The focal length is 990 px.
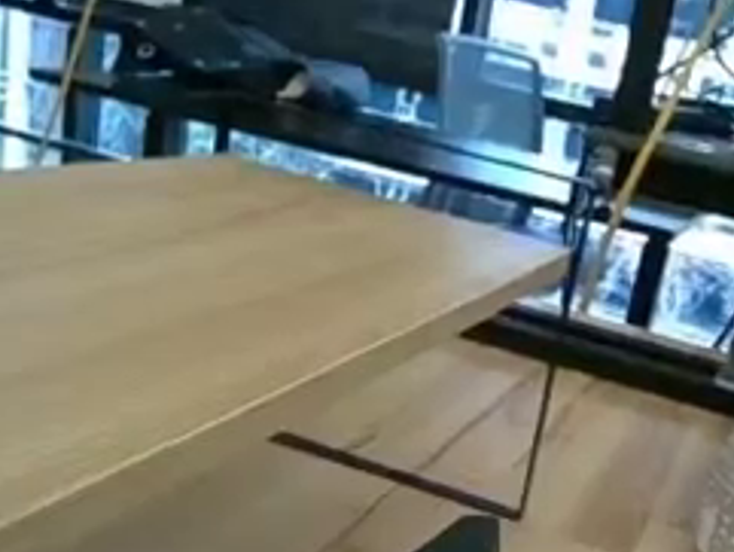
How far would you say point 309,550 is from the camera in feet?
1.391

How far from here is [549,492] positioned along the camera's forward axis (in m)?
0.495

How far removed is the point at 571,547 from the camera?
447 millimetres

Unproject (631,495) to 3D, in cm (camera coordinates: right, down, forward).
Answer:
(14.0, 11.6, 50.1)

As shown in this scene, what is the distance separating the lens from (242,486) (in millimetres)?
470

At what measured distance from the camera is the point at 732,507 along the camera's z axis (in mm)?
454

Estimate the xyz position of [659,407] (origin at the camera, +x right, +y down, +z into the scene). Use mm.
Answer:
(192, 85, 625)

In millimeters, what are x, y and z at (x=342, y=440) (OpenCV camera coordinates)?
(-11, 87, 528)

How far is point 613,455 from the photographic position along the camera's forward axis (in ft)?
1.800

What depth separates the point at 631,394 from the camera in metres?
0.641

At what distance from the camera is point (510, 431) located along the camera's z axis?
0.562 metres

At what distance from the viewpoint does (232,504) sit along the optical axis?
0.454 m
